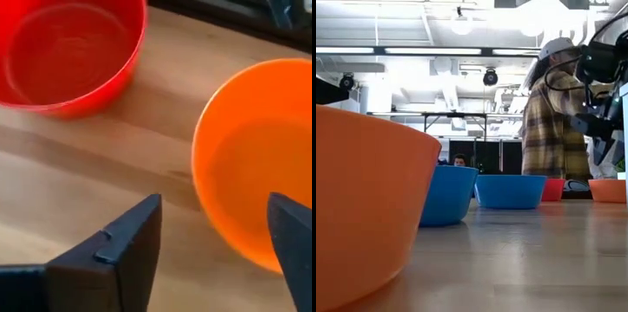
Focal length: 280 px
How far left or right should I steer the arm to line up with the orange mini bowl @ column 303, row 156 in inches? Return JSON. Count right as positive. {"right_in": 2.8}
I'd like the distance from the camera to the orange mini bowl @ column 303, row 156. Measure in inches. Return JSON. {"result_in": 8.0}
